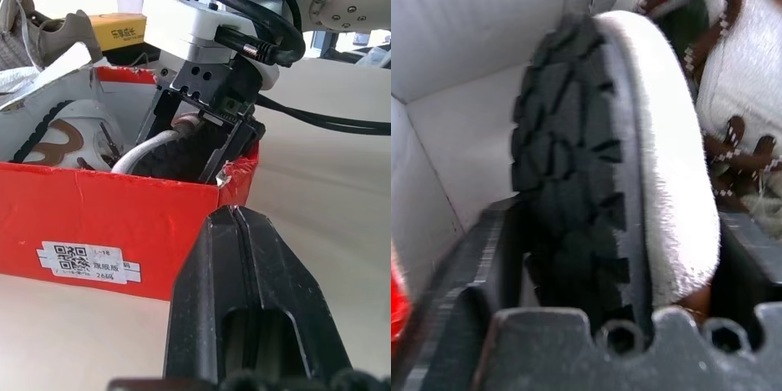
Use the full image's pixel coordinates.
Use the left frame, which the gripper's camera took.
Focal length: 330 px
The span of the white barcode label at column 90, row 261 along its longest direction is 5.8 centimeters.
